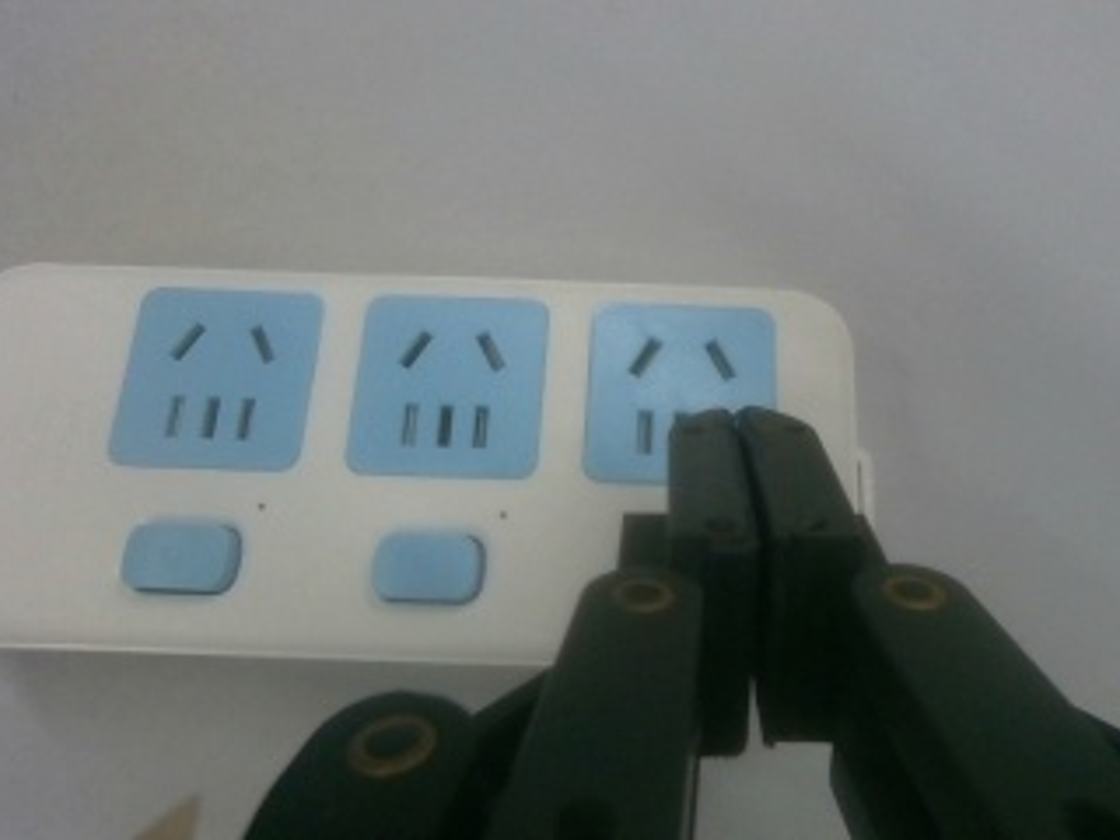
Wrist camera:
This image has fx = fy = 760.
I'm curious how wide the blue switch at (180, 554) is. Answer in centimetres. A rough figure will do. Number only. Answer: 1
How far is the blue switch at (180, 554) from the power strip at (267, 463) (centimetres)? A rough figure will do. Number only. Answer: 2
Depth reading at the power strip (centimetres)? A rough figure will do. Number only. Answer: 13
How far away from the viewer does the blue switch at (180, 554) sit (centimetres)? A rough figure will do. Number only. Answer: 13
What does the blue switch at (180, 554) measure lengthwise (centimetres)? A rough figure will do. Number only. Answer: 2
